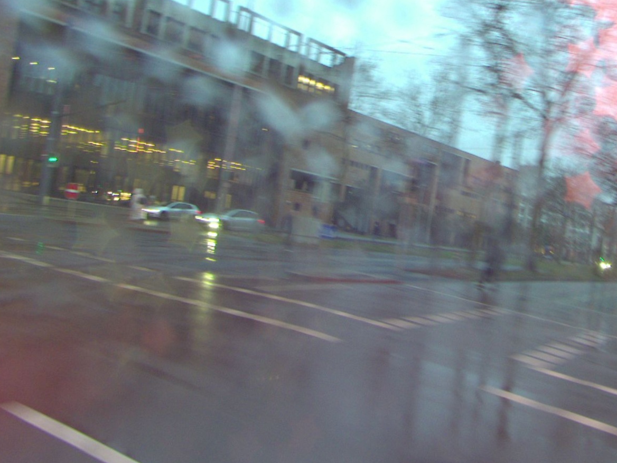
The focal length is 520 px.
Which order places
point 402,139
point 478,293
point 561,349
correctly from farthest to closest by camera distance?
point 402,139
point 478,293
point 561,349

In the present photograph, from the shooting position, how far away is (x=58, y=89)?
116 feet

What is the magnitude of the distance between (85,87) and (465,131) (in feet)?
99.5

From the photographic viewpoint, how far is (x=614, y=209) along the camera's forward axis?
43.4m

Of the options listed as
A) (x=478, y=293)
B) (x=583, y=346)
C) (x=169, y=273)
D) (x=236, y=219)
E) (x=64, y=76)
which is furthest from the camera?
(x=64, y=76)

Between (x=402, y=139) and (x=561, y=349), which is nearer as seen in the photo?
(x=561, y=349)

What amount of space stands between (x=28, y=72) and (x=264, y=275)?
36567 mm

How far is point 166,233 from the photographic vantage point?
22419 millimetres

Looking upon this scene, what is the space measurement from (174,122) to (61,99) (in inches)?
413

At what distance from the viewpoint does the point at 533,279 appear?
969 inches

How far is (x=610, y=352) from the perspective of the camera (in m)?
9.10

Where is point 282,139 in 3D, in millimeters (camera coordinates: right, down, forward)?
(-2590, -9322, 55319)

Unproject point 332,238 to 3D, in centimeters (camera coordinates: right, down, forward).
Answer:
(66, 18, 1382)

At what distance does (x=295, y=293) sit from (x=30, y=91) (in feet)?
118

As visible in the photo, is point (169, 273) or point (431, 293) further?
point (431, 293)

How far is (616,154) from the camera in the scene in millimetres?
40248

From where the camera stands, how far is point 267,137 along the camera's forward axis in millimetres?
27239

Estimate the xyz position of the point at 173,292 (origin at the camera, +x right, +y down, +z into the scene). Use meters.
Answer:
(-2.24, 0.98, 9.22)

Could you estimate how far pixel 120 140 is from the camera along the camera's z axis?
4322 centimetres

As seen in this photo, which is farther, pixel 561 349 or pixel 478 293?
pixel 478 293

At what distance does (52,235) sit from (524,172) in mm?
57170

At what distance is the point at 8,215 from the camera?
66.9 ft

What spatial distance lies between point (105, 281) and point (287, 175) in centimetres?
4652
